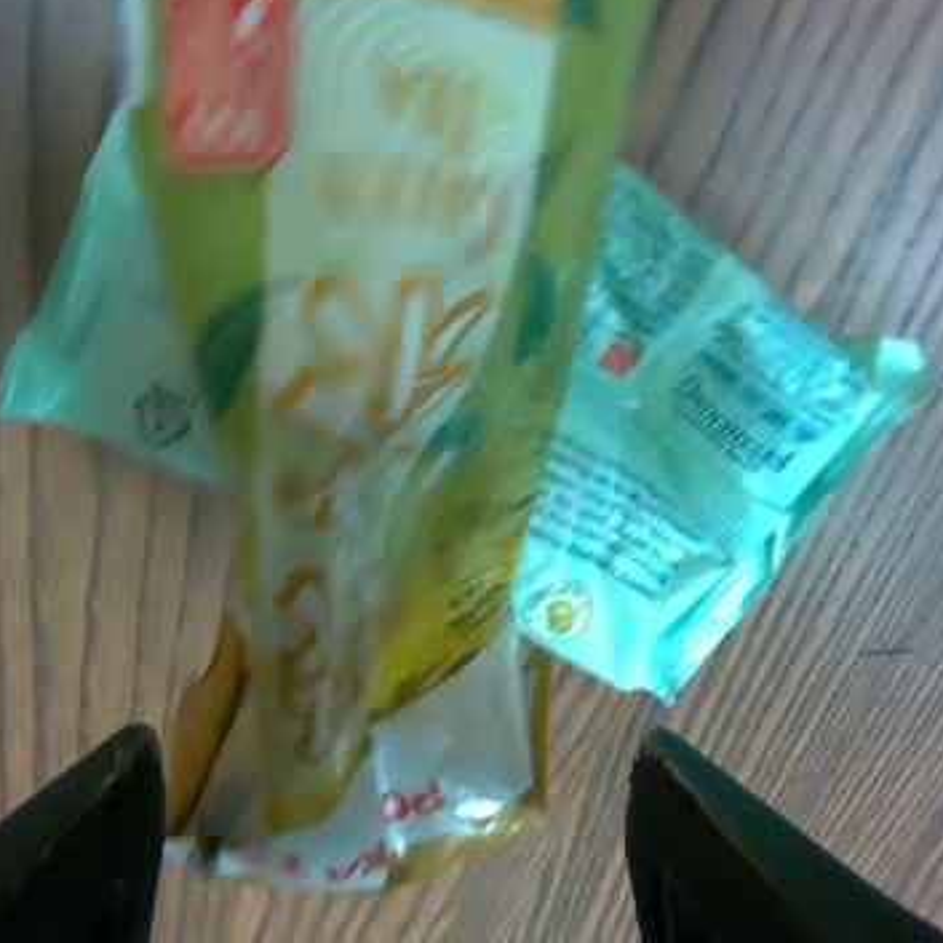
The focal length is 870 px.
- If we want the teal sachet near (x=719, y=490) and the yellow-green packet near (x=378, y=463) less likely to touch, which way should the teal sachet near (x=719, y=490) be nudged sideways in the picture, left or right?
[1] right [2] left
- 1
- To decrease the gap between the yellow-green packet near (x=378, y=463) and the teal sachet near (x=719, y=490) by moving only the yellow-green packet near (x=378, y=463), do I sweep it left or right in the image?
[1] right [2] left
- 1
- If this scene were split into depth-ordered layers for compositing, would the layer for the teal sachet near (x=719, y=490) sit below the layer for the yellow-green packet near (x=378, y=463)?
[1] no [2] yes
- 2
